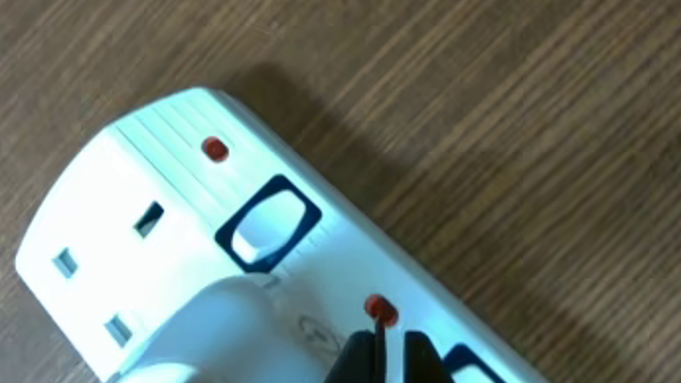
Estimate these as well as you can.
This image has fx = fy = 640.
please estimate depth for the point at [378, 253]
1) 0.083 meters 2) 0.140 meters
2) 0.140 meters
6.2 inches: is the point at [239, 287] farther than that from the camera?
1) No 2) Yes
1) No
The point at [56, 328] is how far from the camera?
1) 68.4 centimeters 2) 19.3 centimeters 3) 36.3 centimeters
2) 19.3 centimeters
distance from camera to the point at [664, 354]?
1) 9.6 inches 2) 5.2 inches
2) 5.2 inches
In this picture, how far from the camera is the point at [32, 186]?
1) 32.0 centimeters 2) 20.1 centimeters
2) 20.1 centimeters
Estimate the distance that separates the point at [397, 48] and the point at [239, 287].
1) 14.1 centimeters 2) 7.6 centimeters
2) 7.6 centimeters
